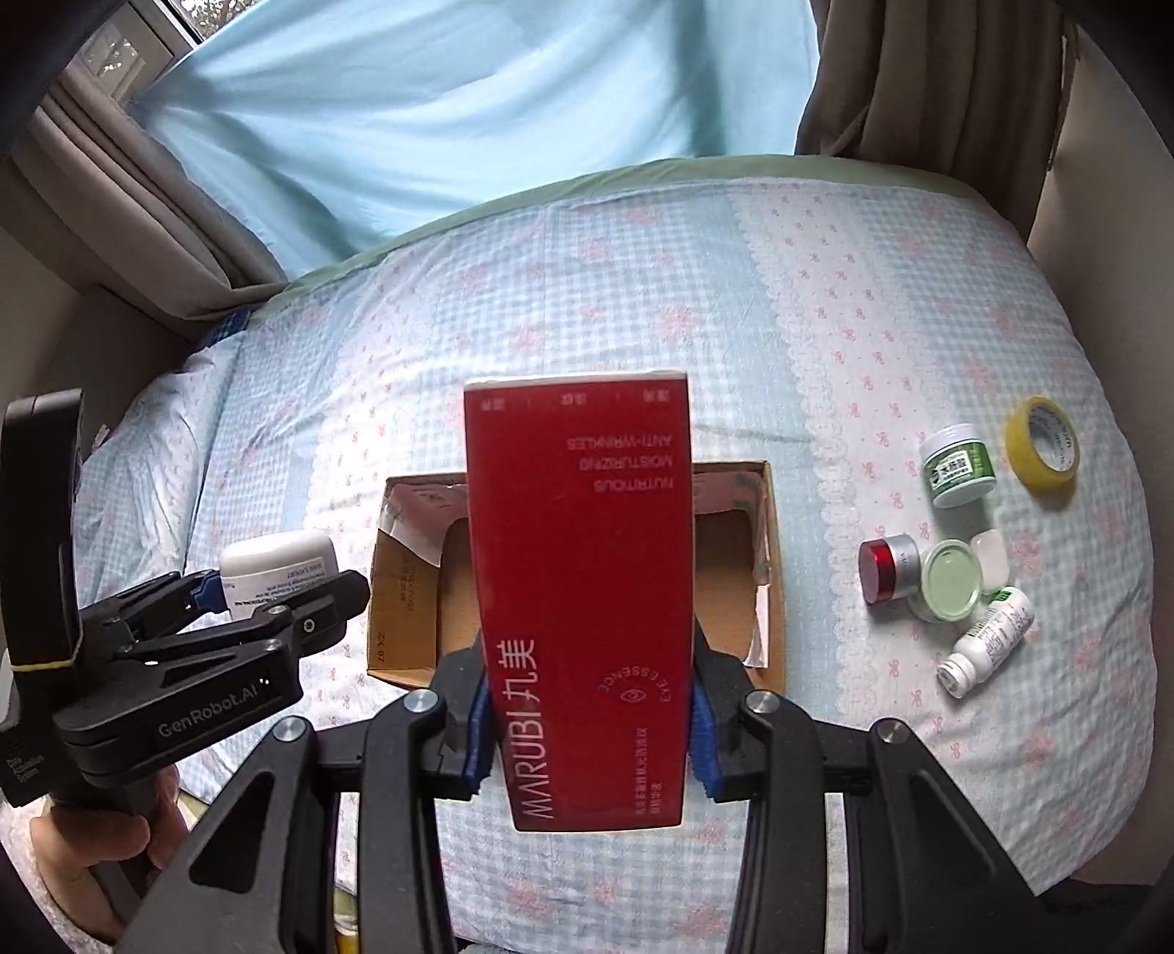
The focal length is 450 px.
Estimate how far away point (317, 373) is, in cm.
59.6
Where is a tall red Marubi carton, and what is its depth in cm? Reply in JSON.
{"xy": [580, 588], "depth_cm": 7.9}
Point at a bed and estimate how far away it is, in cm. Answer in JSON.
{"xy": [734, 294], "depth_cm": 44.2}
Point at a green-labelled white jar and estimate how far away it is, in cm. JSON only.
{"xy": [958, 467], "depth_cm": 27.9}
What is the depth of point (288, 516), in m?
0.527
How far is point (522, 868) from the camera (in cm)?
32.1
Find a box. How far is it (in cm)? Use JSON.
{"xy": [775, 558], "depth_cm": 26.9}
